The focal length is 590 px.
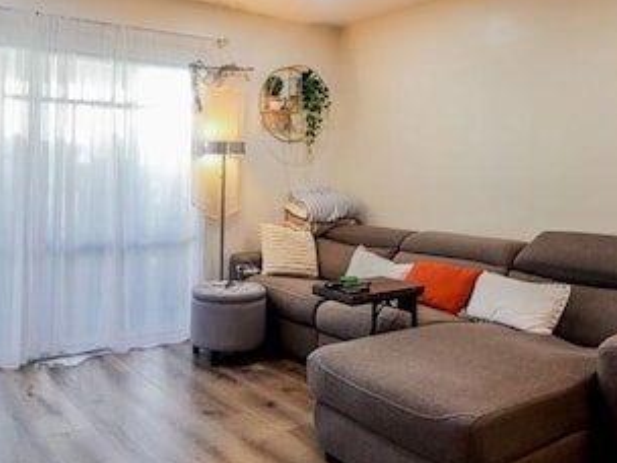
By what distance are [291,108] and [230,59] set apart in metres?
0.69

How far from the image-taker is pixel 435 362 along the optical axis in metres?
2.55

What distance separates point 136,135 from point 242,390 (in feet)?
6.10

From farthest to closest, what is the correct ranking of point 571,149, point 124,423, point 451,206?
point 451,206 → point 571,149 → point 124,423

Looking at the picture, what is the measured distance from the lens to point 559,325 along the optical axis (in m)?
3.21

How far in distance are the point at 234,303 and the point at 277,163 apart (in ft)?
4.93

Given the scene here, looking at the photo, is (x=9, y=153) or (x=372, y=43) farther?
(x=372, y=43)

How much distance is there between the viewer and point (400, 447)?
2339mm

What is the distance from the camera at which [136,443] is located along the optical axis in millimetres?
2835

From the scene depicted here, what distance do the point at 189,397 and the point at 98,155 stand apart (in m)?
1.68

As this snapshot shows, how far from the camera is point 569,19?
3538 mm

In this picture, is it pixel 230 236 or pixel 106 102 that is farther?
pixel 230 236

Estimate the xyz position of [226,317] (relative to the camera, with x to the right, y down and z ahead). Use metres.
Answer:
(-0.54, 0.54, 3.86)

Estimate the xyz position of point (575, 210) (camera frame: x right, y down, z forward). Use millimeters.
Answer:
(1588, -148, 3643)

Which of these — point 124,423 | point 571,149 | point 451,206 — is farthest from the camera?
point 451,206

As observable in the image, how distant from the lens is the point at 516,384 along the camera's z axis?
7.72 feet

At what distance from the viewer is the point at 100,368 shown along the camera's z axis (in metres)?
3.78

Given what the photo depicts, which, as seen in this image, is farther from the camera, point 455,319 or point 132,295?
point 132,295

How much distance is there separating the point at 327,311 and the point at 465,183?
4.66 feet

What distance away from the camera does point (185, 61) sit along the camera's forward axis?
13.9 feet

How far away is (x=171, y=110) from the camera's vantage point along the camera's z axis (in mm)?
4191

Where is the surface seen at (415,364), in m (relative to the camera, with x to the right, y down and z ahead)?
(0.43, 0.53, 2.52)

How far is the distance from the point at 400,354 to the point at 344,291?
59 centimetres
